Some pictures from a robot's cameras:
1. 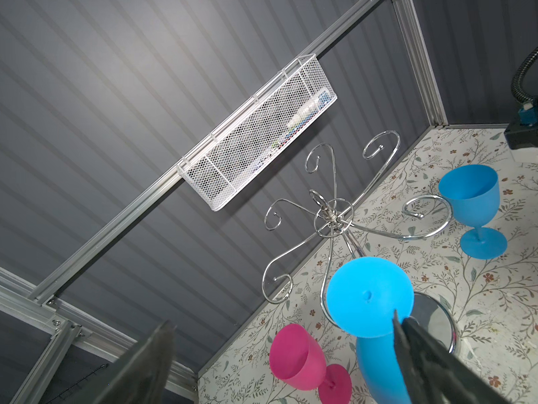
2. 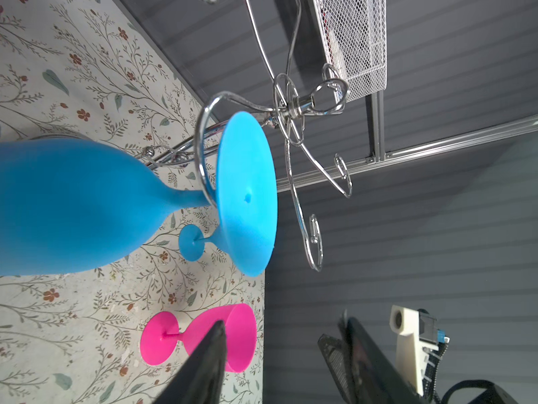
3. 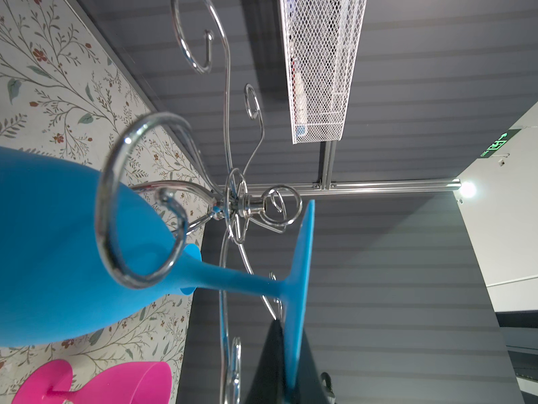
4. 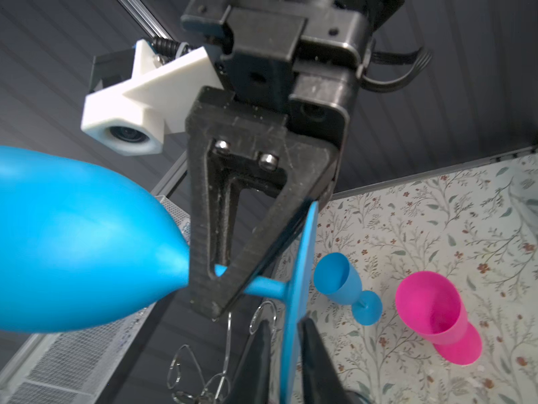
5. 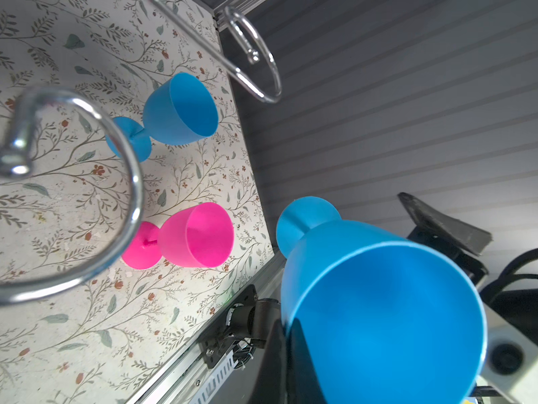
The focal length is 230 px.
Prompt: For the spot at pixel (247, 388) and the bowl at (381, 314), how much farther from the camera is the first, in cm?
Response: 41.8 cm.

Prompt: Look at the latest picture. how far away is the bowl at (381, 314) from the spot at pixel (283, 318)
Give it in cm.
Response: 7.6 cm.

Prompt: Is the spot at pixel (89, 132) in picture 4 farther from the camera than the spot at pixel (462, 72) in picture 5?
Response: No.

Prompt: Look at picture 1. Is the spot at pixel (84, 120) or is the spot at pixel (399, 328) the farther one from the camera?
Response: The spot at pixel (84, 120).

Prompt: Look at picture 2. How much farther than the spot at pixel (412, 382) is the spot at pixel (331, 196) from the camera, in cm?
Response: 62.7 cm.

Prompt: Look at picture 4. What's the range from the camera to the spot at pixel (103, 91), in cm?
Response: 12.8 cm.

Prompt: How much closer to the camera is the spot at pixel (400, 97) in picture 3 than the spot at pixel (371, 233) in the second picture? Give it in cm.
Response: 22.5 cm.

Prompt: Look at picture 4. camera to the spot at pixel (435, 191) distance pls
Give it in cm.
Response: 56.3 cm.

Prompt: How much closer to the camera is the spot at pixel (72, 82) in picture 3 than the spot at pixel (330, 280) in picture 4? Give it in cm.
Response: 10.0 cm.

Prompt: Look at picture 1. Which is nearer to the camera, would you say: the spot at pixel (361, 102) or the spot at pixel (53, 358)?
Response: The spot at pixel (53, 358).

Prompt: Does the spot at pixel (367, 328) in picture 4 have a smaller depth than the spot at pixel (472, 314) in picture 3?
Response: Yes.

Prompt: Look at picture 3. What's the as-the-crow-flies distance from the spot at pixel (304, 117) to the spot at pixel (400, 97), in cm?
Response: 26.6 cm.

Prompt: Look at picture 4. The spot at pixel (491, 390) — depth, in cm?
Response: 31.9 cm.

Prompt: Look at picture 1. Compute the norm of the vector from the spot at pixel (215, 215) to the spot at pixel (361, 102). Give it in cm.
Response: 55.7 cm.

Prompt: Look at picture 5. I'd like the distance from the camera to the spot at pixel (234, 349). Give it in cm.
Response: 53.7 cm.

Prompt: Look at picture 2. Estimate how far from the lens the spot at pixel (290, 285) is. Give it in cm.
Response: 79.9 cm.

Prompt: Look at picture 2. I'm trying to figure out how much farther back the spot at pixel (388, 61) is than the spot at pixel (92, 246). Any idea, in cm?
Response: 40.9 cm.

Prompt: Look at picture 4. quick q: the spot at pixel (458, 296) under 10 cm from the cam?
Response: No.

